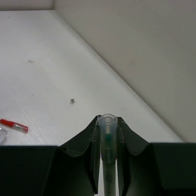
Of the two, the point at x=36, y=119 and the point at x=79, y=7, the farther is the point at x=79, y=7.
Measured from the camera, the point at x=89, y=47 is 28.6 in away.
In the comparison between the point at x=174, y=172 and the point at x=100, y=103, the closer to the camera is the point at x=174, y=172.
Measured from the camera, the closer of the point at x=12, y=61 and the point at x=63, y=36 is the point at x=12, y=61.
A straight line from the point at x=79, y=7 to the point at x=100, y=103 would be 18.0 in long.
Measured in 3D, the distance from the point at x=36, y=119 to the point at x=174, y=172 is 17.3 in.
distance from the point at x=63, y=36 to the point at x=89, y=47 is roughly 4.7 in
